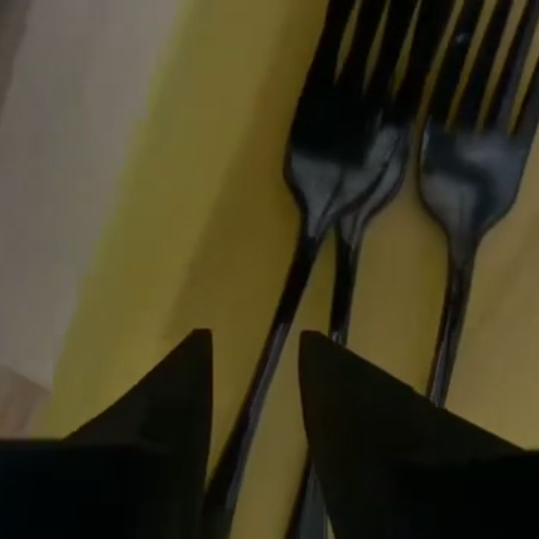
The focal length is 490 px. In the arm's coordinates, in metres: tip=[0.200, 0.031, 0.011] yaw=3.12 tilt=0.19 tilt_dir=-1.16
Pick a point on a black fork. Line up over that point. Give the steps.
Black fork: at (256, 391)
Going straight down, the gripper lands at: (267, 326)
Offset right in the image ≈ -0.003 m
Offset up in the image ≈ -0.020 m
Image right, in the arm's axes = (cos(yaw), sin(yaw)) = (cos(3.12), sin(3.12)) = (-1.000, 0.022)
Image up, in the arm's axes = (-sin(yaw), cos(yaw)) = (-0.022, -1.000)
Move = offset right × image right + offset up × image up = -0.003 × (-1.000, 0.022) + (-0.020) × (-0.022, -1.000) = (0.003, 0.020) m
Goal = tip + move = (0.200, 0.031) + (0.003, 0.020) = (0.203, 0.051) m
Distance to move = √(0.003² + 0.020²) = 0.02022 m
Lined up to begin with (within 0.02 m)? 0.02022 ≥ 0.02, so no
